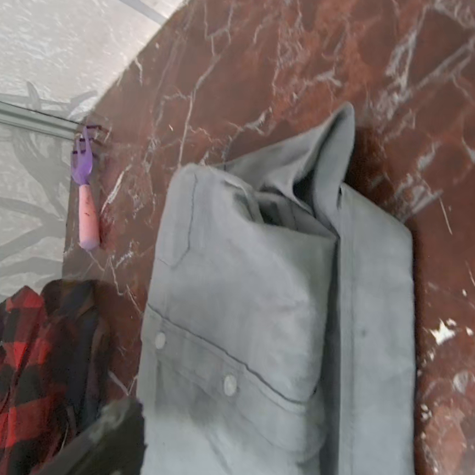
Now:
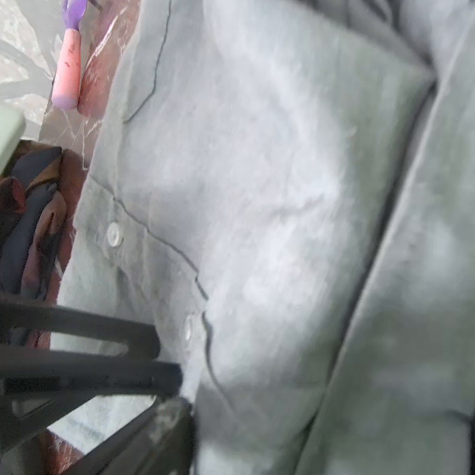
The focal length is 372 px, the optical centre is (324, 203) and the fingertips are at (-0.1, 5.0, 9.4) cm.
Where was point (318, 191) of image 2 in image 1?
[300, 299]
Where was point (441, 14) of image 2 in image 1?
[330, 211]
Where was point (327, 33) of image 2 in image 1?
[290, 237]
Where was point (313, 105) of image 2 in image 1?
[291, 268]
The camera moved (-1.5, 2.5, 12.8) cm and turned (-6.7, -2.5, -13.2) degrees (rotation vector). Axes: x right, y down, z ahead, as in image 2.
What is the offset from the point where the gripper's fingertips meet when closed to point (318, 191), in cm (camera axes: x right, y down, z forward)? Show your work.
Same point in image 1: (300, 299)
Lens distortion: small, but non-square pixels can throw off triangulation
Depth ≈ 8.5 cm
Right of the camera = (x - centre x) × depth / focal length = (318 - 324) × 8.5 / 372 = -0.1 cm
Down from the camera = (y - centre y) × depth / focal length = (191 - 203) × 8.5 / 372 = -0.3 cm
Offset = (right, down, depth) - fingertips = (-0.1, -0.3, 8.5) - (-0.1, 5.0, 9.4) = (0.0, -5.3, -0.9) cm
Would the fingertips close on that exact spot? no
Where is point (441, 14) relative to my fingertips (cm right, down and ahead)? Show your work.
Same point in image 1: (330, 211)
Lens distortion: small
Corrected for the turn = (330, 211) rotated by (6.7, 2.5, 13.2) degrees = (349, 171)
Shift in y = 171 - 14 = 157 px
Pixels from centre = 171 - 203 = -32 px
Depth = (focal length × move down - pixels from centre × move ahead) / shift = (372 × 2.5 - (-32) × 12.8) / 157 = (930 - (-409.6)) / 157 = 1339.6 / 157 = 8.5 cm
Right of the camera ≈ 2.7 cm
Down from the camera ≈ -4.1 cm
Offset = (right, down, depth) - fingertips = (2.7, -4.1, 8.5) - (-0.1, 5.0, 9.4) = (2.8, -9.1, -0.9) cm
Would the fingertips close on that exact spot? no
